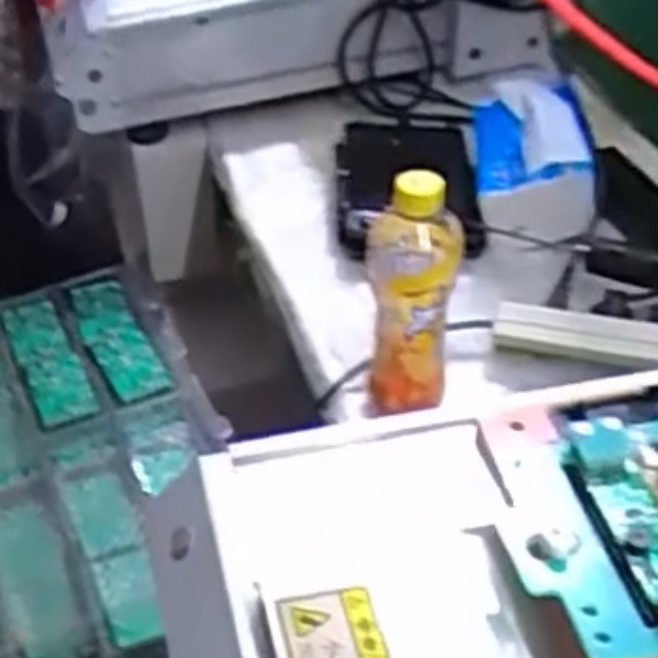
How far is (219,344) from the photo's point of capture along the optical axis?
4.414 ft

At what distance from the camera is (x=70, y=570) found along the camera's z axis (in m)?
0.993

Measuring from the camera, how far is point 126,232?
4.836ft

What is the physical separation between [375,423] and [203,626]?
17.4cm

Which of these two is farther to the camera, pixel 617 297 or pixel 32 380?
pixel 32 380

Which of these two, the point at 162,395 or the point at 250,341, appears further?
the point at 250,341

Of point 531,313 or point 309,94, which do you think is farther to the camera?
point 309,94

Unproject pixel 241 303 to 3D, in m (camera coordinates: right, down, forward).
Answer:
(-0.107, -0.030, 1.309)

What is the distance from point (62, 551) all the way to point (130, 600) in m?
0.095

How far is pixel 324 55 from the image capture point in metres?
1.231

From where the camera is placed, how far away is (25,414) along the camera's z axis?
1101 mm

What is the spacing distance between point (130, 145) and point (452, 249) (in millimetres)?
537

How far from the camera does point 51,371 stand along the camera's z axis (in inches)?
45.09

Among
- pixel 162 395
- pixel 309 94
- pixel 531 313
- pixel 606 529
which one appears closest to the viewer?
pixel 606 529

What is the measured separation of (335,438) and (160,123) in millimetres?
651

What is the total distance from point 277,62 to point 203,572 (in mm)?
742

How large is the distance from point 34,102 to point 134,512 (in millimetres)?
776

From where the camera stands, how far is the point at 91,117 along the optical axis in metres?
1.147

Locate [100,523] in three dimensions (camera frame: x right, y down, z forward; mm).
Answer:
(-225, 192, 1031)

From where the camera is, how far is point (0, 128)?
1.584 metres

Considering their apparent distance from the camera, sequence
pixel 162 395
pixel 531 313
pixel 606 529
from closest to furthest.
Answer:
pixel 606 529
pixel 531 313
pixel 162 395

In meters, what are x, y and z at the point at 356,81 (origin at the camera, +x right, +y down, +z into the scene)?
(0.027, -0.272, 1.238)

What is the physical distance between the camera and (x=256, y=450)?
0.665 m
